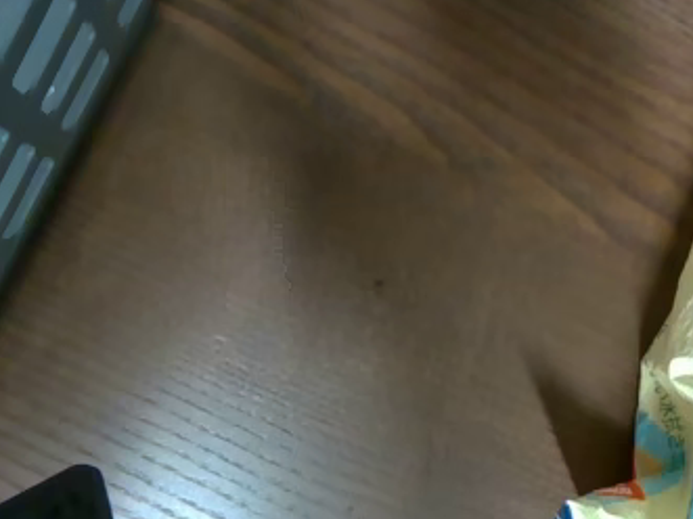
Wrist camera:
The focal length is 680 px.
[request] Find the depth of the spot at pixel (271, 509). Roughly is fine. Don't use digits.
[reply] Two hundred sixty-one millimetres.
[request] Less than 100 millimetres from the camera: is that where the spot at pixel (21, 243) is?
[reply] No.
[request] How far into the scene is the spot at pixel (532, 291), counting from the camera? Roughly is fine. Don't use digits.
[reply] Two hundred seventy millimetres.
